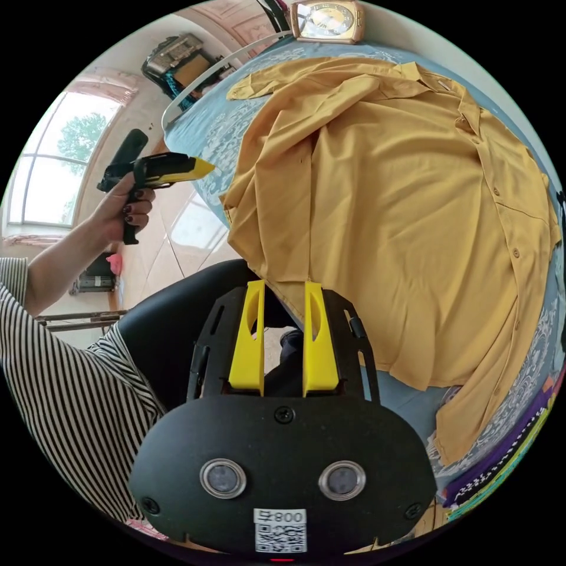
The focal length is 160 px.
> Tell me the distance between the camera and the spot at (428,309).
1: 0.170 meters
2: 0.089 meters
1
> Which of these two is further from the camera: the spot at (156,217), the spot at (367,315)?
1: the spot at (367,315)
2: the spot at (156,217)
2
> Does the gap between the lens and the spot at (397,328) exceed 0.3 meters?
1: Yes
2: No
2
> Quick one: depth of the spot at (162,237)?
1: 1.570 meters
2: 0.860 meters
1
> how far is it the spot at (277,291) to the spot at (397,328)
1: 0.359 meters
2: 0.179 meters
2
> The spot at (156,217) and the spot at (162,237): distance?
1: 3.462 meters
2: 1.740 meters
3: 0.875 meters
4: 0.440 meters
4
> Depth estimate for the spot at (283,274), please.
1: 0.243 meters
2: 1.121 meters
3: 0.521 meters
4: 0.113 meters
1
